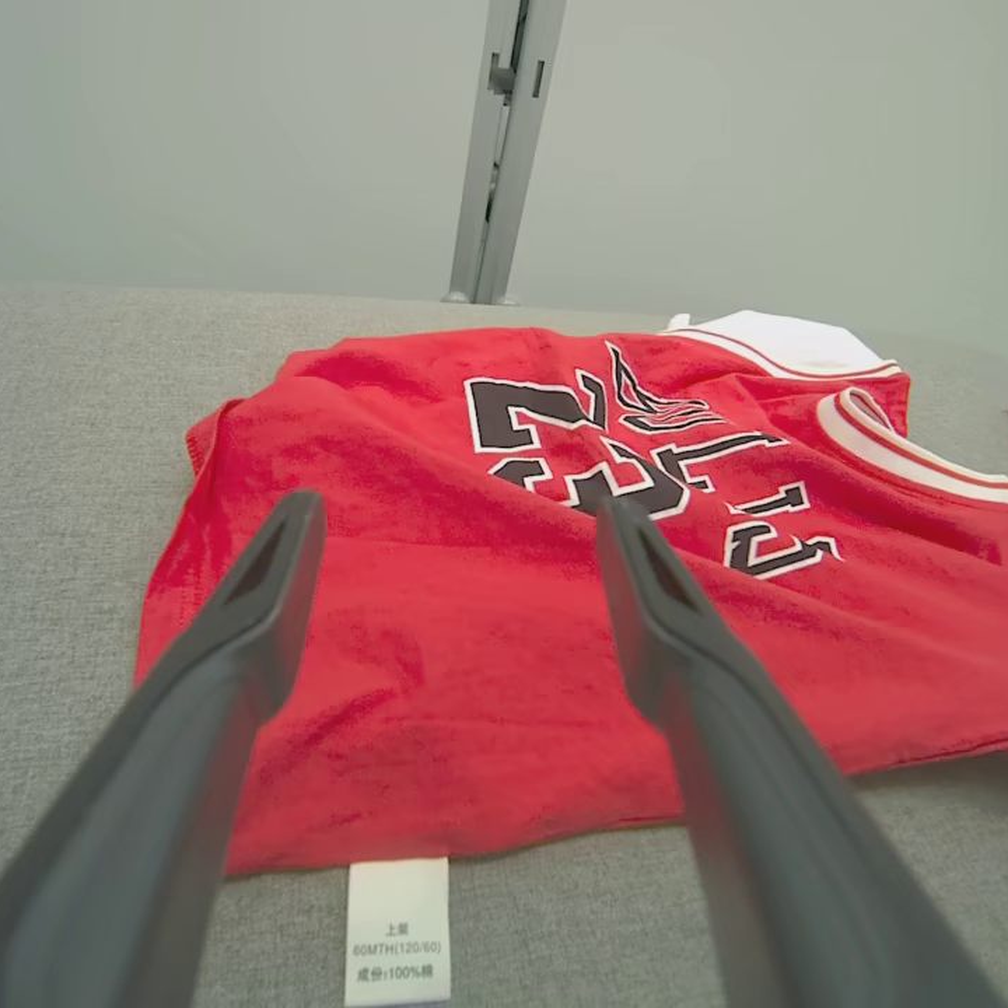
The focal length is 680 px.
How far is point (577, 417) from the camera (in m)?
0.30
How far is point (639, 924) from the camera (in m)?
0.18
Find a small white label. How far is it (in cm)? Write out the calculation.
Pixel: (398, 930)
Endpoints: (346, 934), (449, 931)
Span in pixels = sqrt((449 - 346)**2 + (934 - 931)**2) = 103 px
True span ~ 2.6 cm
Distance = focal length * true span / span in pixels = 680 * 2.6 / 103 = 17.2 cm
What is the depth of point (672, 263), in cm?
87.8
